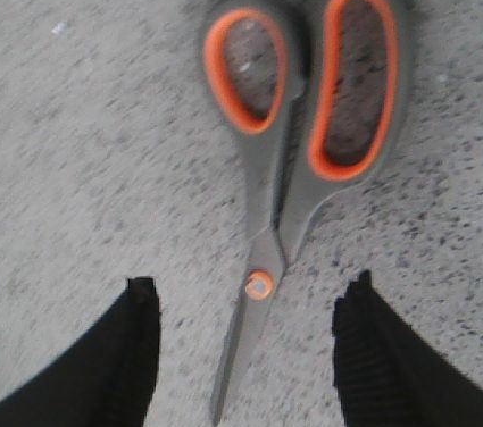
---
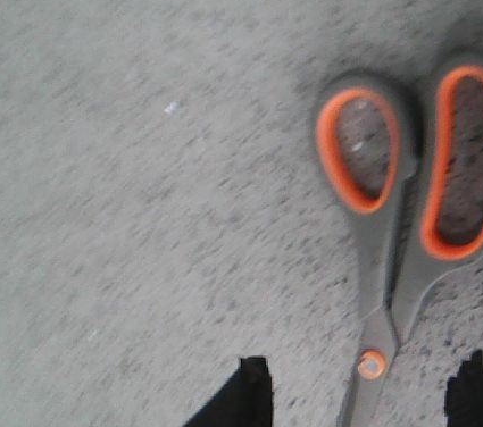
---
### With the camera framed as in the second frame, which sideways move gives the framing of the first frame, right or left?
Right

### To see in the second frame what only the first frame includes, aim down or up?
Down

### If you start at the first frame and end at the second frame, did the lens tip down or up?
Up

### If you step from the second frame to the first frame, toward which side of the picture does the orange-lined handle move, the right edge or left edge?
Left edge

